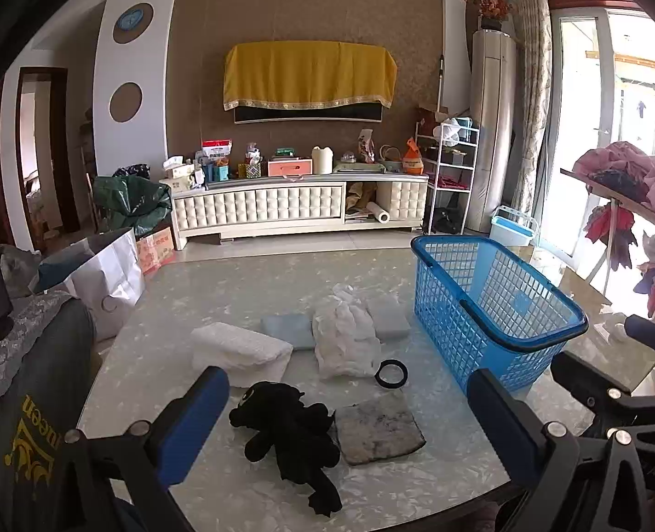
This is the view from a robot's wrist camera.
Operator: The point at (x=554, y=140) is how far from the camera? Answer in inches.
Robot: 59.2 inches or so.
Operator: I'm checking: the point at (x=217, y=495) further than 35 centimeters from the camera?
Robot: No
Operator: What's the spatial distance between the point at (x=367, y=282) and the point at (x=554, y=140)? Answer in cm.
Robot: I'd say 218.9 centimeters.
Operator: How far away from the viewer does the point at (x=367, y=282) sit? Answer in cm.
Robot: Maybe 55.6 centimeters.
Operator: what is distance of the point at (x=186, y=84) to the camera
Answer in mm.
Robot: It's roughly 1505 millimeters from the lens.
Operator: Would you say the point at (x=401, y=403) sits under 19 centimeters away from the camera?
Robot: No
